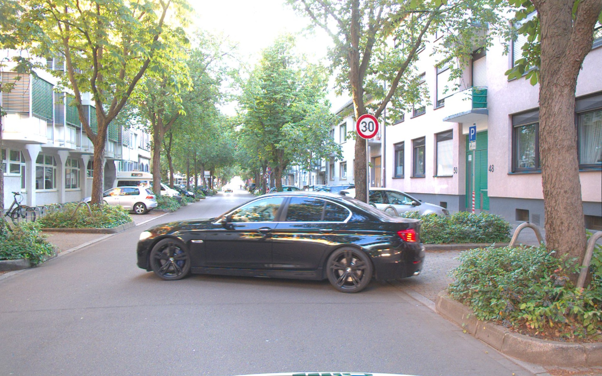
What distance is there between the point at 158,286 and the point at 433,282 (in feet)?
14.2

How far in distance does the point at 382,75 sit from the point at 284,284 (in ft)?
28.7

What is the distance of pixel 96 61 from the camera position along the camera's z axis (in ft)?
52.6

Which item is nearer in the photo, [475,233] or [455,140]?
[475,233]

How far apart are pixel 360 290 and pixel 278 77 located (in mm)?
30480

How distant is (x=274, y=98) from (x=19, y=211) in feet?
69.0

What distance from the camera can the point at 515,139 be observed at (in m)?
17.1

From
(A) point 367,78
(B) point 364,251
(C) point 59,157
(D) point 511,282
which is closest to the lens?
(D) point 511,282

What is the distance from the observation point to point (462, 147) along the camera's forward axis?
21.1 meters

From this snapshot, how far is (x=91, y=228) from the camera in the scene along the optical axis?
663 inches

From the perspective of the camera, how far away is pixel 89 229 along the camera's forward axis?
16.6 meters

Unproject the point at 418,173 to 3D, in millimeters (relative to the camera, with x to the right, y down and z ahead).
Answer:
(5873, -598, 26536)

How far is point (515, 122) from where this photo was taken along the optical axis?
55.7ft

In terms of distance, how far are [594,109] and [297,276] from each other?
10192 millimetres

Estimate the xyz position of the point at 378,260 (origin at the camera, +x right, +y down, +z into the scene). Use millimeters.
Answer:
(1071, 1054, 7436)

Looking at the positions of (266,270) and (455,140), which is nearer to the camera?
(266,270)

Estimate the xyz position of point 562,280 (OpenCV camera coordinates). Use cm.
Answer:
(252, 90, 498)

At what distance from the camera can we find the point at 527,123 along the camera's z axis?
16.4 metres

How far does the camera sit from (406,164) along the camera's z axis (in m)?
27.7

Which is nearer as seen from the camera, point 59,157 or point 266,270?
point 266,270

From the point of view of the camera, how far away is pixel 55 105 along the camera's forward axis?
26.0m

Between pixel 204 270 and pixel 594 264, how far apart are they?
551 cm

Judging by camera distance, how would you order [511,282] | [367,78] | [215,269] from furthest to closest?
[367,78] → [215,269] → [511,282]
